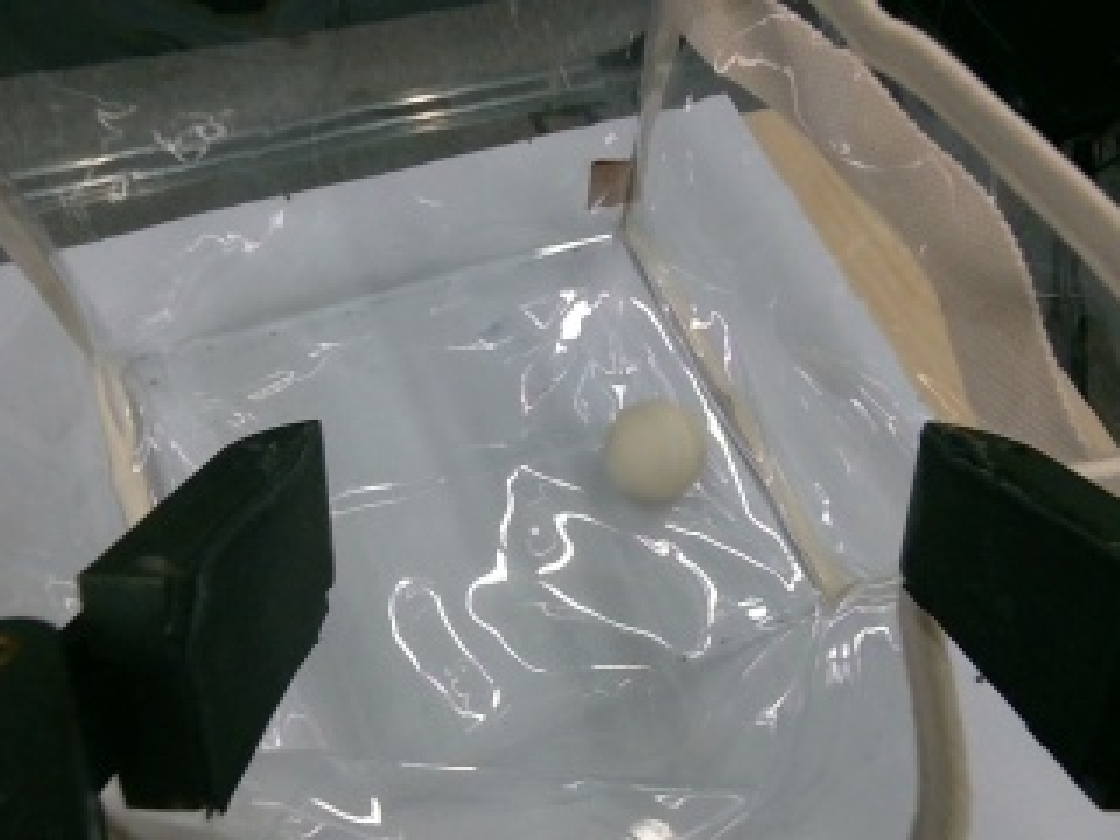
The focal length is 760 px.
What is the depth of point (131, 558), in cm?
6.4
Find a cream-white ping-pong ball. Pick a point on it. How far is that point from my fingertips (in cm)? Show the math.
Where the fingertips would meet: pixel (615, 463), depth ≈ 11.2 cm
Cream-white ping-pong ball: pixel (656, 432), depth ≈ 33.0 cm
Ahead = object depth − fingertip depth = 33.0 − 11.2 = 21.8 cm
Right of the fingertips ≈ 3.5 cm
Down from the fingertips ≈ -0.1 cm
Distance = √(ahead² + right² + down²) = √(21.8² + 3.5² + (-0.1)²) = 22.1 cm
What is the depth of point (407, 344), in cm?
33.6
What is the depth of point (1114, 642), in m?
0.065
